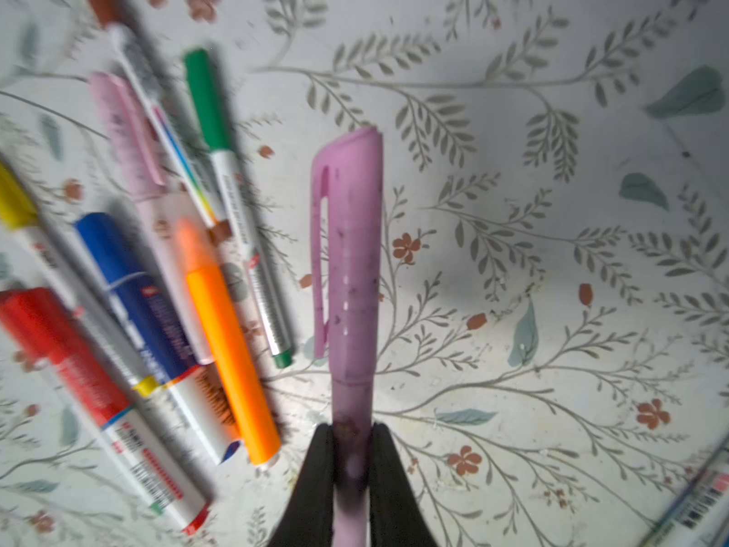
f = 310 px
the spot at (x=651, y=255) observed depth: 5.6 inches
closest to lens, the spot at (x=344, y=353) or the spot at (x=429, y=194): the spot at (x=344, y=353)
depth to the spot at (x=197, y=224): 5.7 inches
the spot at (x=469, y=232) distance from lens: 5.7 inches
